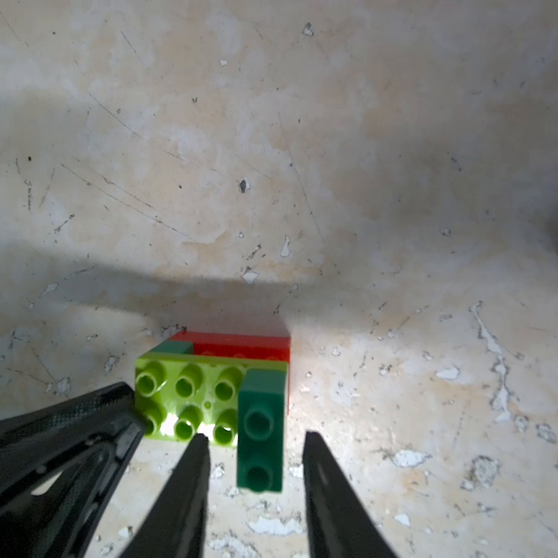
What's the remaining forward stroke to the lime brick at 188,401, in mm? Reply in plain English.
25mm in the pointing direction.
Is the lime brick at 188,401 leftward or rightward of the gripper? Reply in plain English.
That's left.
